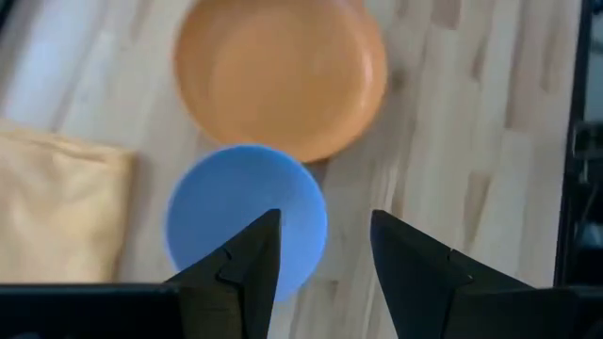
[request] Tell me how far the end effector's fingertips are from the folded yellow napkin @ (57, 207). (in centimetres)
[reply] ~33.9cm
